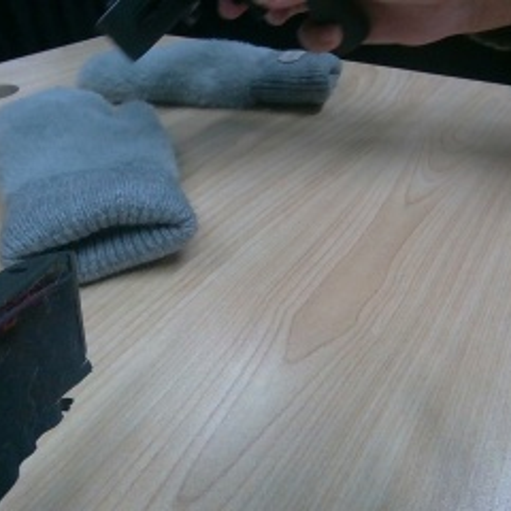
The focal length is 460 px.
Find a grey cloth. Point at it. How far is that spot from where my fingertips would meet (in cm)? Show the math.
Where the fingertips would meet: pixel (301, 286), depth ≈ 11.4 cm
Grey cloth: pixel (207, 73), depth ≈ 36.8 cm
Forward = object depth − fingertip depth = 36.8 − 11.4 = 25.4 cm
Right of the fingertips ≈ -5.3 cm
Down from the fingertips ≈ -15.3 cm
Distance = √(forward² + right² + down²) = √(25.4² + (-5.3)² + (-15.3)²) = 30.1 cm
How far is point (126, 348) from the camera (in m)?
0.176
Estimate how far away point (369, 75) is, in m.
0.445
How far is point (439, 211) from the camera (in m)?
0.247
